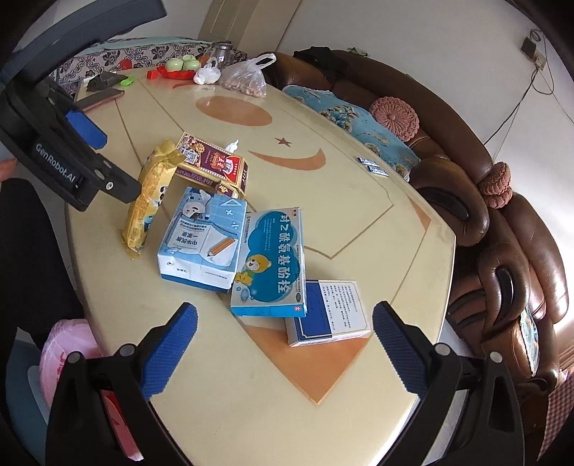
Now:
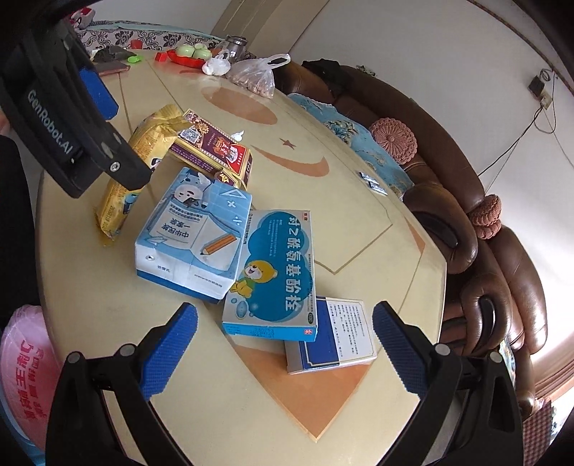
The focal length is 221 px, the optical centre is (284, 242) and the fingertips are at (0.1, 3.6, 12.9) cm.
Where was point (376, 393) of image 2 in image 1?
[376, 364]
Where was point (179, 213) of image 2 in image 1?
[188, 226]
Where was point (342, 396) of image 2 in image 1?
[341, 366]
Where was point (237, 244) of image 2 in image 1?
[236, 244]
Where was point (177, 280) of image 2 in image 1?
[193, 278]
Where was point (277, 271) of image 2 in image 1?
[271, 261]
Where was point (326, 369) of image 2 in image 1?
[321, 341]
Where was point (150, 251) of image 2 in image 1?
[169, 259]
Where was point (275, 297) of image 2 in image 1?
[270, 282]
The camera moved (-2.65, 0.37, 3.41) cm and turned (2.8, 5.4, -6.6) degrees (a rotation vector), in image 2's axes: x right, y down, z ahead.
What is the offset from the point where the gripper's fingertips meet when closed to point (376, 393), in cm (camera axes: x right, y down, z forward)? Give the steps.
Match in image 1: (376, 364)
Lens distortion: too large to triangulate
Depth ≈ 16.8 cm
Right of the camera ≈ 9.2 cm
Down from the camera ≈ 15.1 cm
Offset = (right, down, depth) − fingertips = (9.2, 15.1, 16.8) − (0.1, 3.6, 12.9) = (9.1, 11.5, 3.9) cm
Would the fingertips close on that exact spot? no
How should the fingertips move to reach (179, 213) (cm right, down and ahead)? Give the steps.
Match in image 1: (188, 226)
Lens distortion: small
Without the rotation = (188, 226) rotated by (-2.8, -5.4, 6.6) degrees = (165, 224)
Shift in x = 165 − 179 = -14 px
Pixels from centre = 165 − 284 = -119 px
Depth = (focal length × move right − pixels from centre × move ahead) / shift = (221 × (-2.65) − (-119) × 3.41) / (-14) = (-585.65 − (-405.79)) / (-14) = -179.86 / (-14) = 12.8 cm
Right of the camera ≈ -6.5 cm
Down from the camera ≈ -1.9 cm
Offset = (right, down, depth) − fingertips = (-6.5, -1.9, 12.8) − (0.1, 3.6, 12.9) = (-6.6, -5.5, -0.1) cm
Would the fingertips close on that exact spot? no
